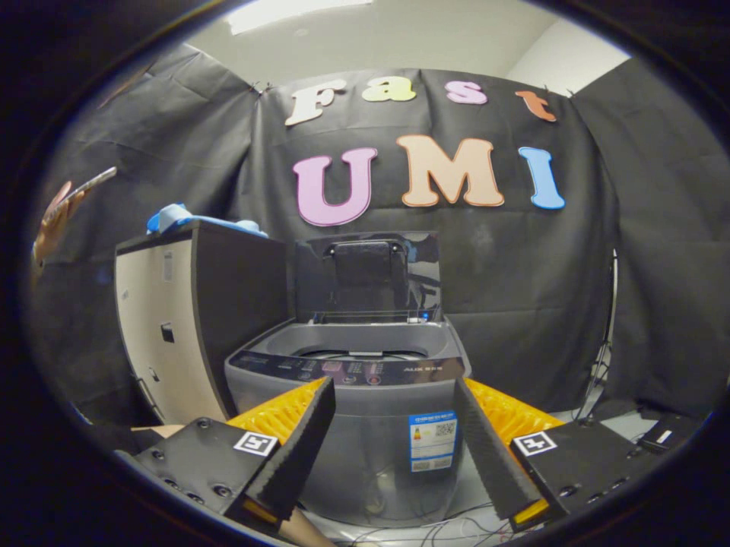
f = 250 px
Of the spot at pixel (445, 239) and the grey top-loading washing machine at (366, 372), which sits deeper in the scene? -> spot at pixel (445, 239)
At what distance from the camera does the spot at pixel (604, 251) appear? I need it in mm. Roughly is fine. -> 617
What's the depth to the tall cabinet at (193, 318)? I need it in mm. Roughly is fine. -> 304
the spot at pixel (324, 240) further than 1000 millimetres from cam
Answer yes or no. -> no
I need the depth offset of the spot at pixel (542, 260) relative to the spot at pixel (205, 334), please. I need it in mm. Roughly is fine. -> 357
How far does the grey top-loading washing machine at (366, 372) sit from the tall cabinet at (193, 318)? I need it in mm. Roughly is fine. -> 270
